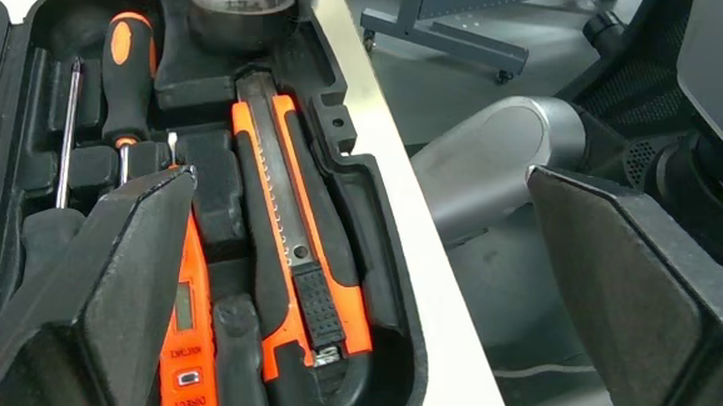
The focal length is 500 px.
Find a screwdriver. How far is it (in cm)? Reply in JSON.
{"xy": [129, 49], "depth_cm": 23.5}
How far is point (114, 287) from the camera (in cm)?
6.6
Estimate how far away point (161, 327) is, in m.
0.083
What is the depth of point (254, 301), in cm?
17.6
